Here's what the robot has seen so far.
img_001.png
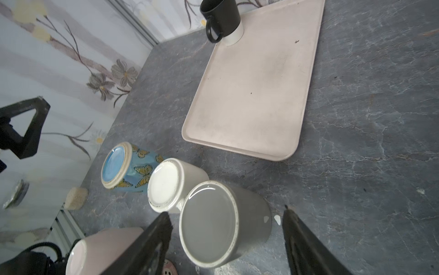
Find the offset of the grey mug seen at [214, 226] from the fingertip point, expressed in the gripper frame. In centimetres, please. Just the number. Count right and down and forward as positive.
[-1.0, +6.4, +3.9]
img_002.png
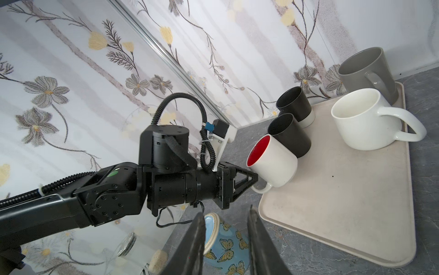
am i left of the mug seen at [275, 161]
Yes
